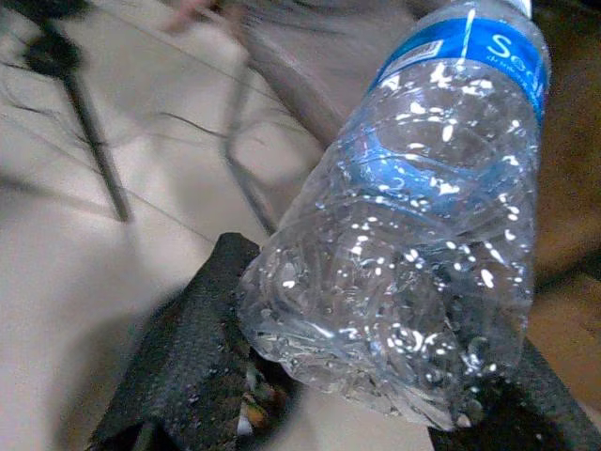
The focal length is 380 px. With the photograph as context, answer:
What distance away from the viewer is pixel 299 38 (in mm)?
656

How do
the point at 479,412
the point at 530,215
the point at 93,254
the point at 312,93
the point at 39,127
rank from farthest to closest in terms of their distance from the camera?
1. the point at 39,127
2. the point at 93,254
3. the point at 312,93
4. the point at 530,215
5. the point at 479,412

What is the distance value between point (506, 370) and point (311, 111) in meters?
0.543

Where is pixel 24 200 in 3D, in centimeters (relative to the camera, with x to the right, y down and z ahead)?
(-61.5, -5.0, 84.2)

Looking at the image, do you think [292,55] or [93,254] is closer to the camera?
[292,55]

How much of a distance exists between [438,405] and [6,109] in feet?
4.008

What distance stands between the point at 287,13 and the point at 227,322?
28.56 inches

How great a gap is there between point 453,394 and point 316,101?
21.58 inches

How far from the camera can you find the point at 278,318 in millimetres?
67

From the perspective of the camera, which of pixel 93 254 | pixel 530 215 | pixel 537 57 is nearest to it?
pixel 530 215

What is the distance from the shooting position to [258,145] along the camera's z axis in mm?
1049

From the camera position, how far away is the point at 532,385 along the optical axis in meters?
0.062

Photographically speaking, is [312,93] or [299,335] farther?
[312,93]

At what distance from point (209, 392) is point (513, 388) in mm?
49

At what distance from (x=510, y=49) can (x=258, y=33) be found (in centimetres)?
62.2

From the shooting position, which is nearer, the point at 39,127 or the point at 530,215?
the point at 530,215

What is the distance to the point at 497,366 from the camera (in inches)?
2.43

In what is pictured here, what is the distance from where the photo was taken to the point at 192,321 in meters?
0.066

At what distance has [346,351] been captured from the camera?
6.6 cm

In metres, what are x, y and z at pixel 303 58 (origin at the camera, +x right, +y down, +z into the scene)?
(0.005, -0.270, 0.621)

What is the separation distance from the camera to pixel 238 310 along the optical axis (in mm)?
71

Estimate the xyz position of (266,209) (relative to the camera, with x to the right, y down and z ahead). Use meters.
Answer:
(-0.084, -0.032, 0.932)

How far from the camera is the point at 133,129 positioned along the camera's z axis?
0.996 m
